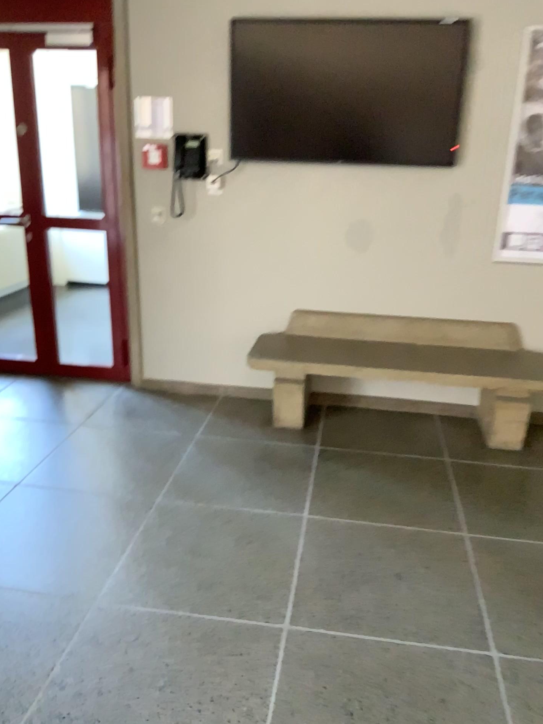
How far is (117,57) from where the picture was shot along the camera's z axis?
3.50 meters

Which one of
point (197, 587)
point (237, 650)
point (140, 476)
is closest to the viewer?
point (237, 650)

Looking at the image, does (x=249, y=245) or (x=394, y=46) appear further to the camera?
(x=249, y=245)

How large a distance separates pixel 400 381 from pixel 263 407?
0.93m

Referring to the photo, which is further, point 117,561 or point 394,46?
point 394,46

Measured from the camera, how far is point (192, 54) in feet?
11.2

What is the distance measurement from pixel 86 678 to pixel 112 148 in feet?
9.68

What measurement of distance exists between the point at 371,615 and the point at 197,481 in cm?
114

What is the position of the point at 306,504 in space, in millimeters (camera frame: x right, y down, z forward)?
(159, 654, 2812)

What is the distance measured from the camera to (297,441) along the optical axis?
3426 mm

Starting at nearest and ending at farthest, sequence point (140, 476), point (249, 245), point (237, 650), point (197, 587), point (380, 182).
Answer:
point (237, 650) < point (197, 587) < point (140, 476) < point (380, 182) < point (249, 245)

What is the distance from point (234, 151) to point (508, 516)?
7.95 ft

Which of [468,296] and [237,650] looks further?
[468,296]

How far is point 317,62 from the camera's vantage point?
10.7ft

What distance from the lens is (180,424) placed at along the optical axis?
11.8 ft

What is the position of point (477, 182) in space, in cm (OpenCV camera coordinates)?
(115, -100, 339)

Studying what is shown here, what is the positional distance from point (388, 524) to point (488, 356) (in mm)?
1275

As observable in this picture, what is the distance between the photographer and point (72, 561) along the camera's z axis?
7.82ft

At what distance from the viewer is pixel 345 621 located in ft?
6.97

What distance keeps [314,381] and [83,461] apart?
1.34 metres

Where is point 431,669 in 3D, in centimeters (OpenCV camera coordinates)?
(50, 97, 194)

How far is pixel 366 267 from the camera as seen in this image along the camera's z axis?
12.0 feet

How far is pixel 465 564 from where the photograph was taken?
2.43 m
